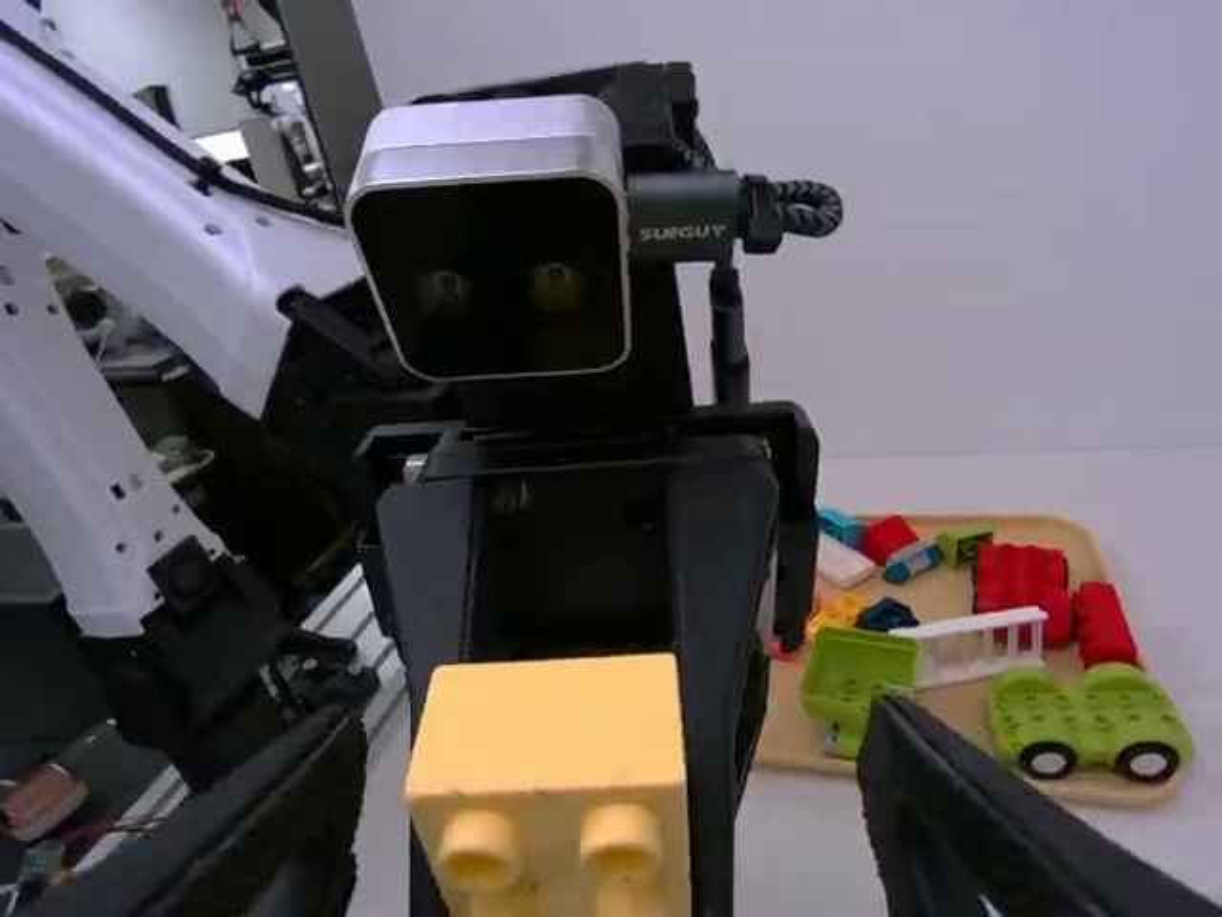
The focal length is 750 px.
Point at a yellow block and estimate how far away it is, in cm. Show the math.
Location: (545, 774)
Endpoints: (407, 799), (684, 784)
Size in the image = sqrt((684 - 407)^2 + (799 - 784)^2) = 277 px
True size ≈ 3.0 cm
Distance = focal length * true size / size in the image = 750 * 3.0 / 277 = 8.1 cm
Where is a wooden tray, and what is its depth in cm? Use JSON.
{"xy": [940, 593], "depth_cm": 56.4}
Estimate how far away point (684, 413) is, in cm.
16.3
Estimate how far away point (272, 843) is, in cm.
7.0
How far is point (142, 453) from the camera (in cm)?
37.5
